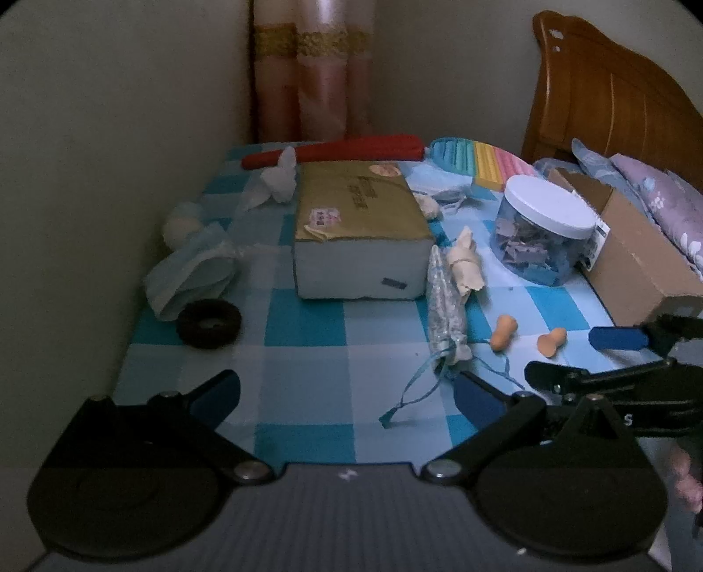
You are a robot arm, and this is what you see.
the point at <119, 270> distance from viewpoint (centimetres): 19
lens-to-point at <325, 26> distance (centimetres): 41
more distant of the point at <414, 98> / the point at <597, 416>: point at <414, 98>
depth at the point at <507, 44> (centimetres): 85
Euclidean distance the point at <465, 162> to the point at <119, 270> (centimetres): 47
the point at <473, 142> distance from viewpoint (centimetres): 54
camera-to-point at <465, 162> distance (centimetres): 46
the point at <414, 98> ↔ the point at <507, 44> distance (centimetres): 44
